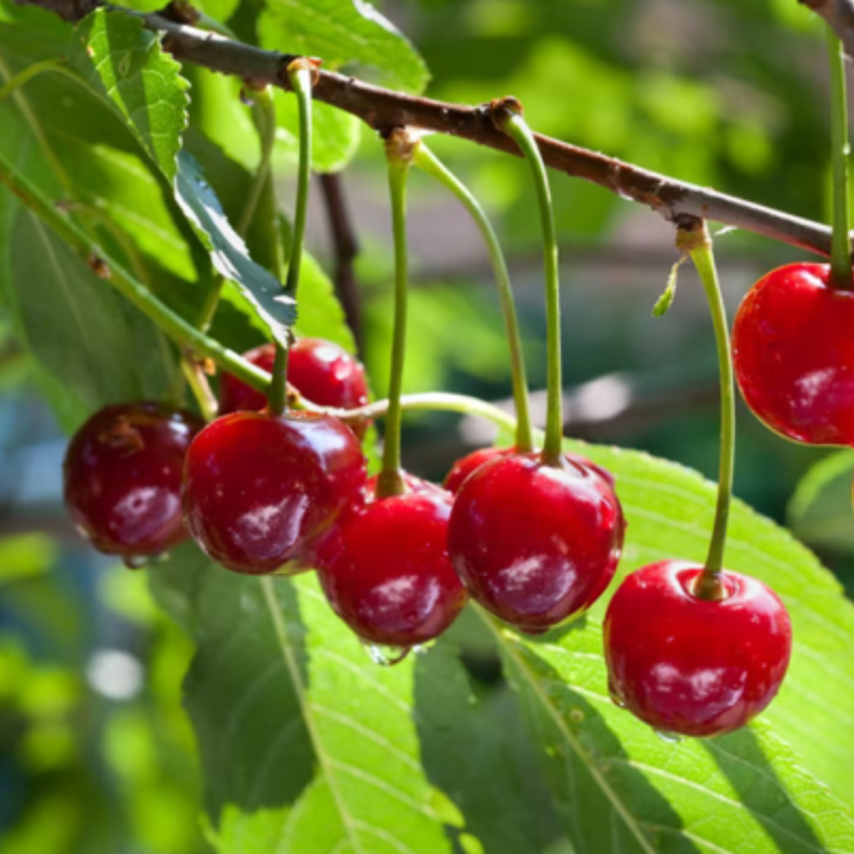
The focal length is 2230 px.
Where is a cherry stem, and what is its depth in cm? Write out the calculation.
Pixel: (727, 406)
Endpoints: (697, 219), (723, 598)
Apparent size = √((723 - 697)² + (598 - 219)²) = 380 px
Physical size ≈ 4.0 cm
Distance = focal length · physical size / apparent size = 2230 · 4.0 / 380 = 23.5 cm
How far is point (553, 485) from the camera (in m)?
0.235
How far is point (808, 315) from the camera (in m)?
0.233
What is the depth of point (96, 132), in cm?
28.8
